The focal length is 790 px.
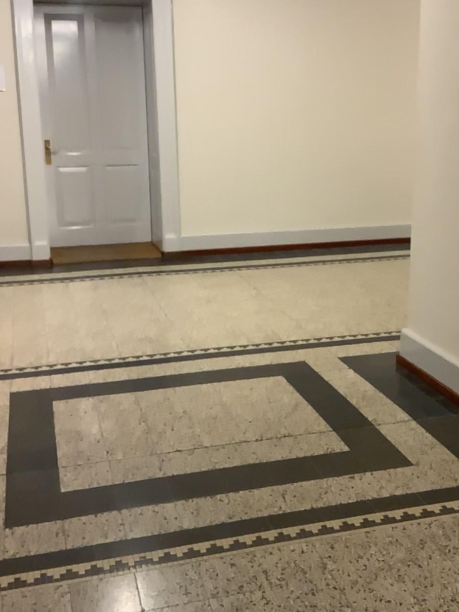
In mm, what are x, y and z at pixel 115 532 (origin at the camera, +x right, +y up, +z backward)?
(-394, -783, -2810)

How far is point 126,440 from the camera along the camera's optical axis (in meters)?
3.52

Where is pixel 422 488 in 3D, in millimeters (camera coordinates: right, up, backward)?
(739, -700, -3037)

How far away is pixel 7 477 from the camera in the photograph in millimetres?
3208

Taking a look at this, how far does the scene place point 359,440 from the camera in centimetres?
347

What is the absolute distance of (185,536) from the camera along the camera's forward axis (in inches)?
109

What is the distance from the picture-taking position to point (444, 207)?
386 cm

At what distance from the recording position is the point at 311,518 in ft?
9.40

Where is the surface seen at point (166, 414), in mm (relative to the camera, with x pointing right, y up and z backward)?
(-294, -512, -3790)

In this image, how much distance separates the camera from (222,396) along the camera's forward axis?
157 inches

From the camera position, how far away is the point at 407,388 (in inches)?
159

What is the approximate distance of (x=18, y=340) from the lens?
4.91 metres
